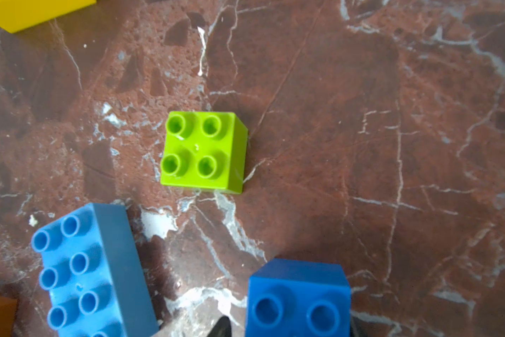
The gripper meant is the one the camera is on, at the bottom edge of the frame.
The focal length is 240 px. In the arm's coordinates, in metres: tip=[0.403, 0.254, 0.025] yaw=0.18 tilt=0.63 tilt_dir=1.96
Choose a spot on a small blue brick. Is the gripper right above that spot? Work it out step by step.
Small blue brick: pixel (298, 329)
Going straight down, the gripper lands at: (287, 327)
Gap right in the picture ≈ 0.007 m
Gap up in the picture ≈ 0.008 m
Picture right, in the arm's axes = (cos(yaw), sin(yaw)) = (cos(0.18), sin(0.18)) = (0.984, 0.179)
Picture up, in the arm's axes = (-sin(yaw), cos(yaw)) = (-0.179, 0.984)
Move = gap right * picture right + gap up * picture up = 0.007 * (0.984, 0.179) + 0.008 * (-0.179, 0.984) = (0.005, 0.009) m
Goal = tip + move = (0.403, 0.254) + (0.005, 0.009) = (0.408, 0.263) m
Distance to move = sqrt(0.005^2 + 0.009^2) = 0.010 m
Lined up (within 0.02 m)? 0.010 < 0.02, so yes
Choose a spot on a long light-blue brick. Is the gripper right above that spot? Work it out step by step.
Long light-blue brick: pixel (93, 289)
Going straight down, the gripper lands at: (287, 327)
Gap right in the picture ≈ -0.085 m
Gap up in the picture ≈ 0.011 m
Picture right, in the arm's axes = (cos(yaw), sin(yaw)) = (cos(0.18), sin(0.18)) = (0.984, 0.179)
Picture up, in the arm's axes = (-sin(yaw), cos(yaw)) = (-0.179, 0.984)
Move = gap right * picture right + gap up * picture up = -0.085 * (0.984, 0.179) + 0.011 * (-0.179, 0.984) = (-0.086, -0.004) m
Goal = tip + move = (0.403, 0.254) + (-0.086, -0.004) = (0.317, 0.250) m
Distance to move = sqrt((-0.086)^2 + (-0.004)^2) = 0.086 m
Lined up (within 0.02 m)? 0.086 >= 0.02, so no
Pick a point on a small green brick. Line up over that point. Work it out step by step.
Small green brick: pixel (204, 150)
Going straight down, the gripper lands at: (287, 327)
Gap right in the picture ≈ -0.037 m
Gap up in the picture ≈ 0.067 m
Picture right, in the arm's axes = (cos(yaw), sin(yaw)) = (cos(0.18), sin(0.18)) = (0.984, 0.179)
Picture up, in the arm's axes = (-sin(yaw), cos(yaw)) = (-0.179, 0.984)
Move = gap right * picture right + gap up * picture up = -0.037 * (0.984, 0.179) + 0.067 * (-0.179, 0.984) = (-0.048, 0.059) m
Goal = tip + move = (0.403, 0.254) + (-0.048, 0.059) = (0.355, 0.313) m
Distance to move = sqrt((-0.048)^2 + 0.059^2) = 0.076 m
Lined up before moving (within 0.02 m)? 0.076 >= 0.02, so no
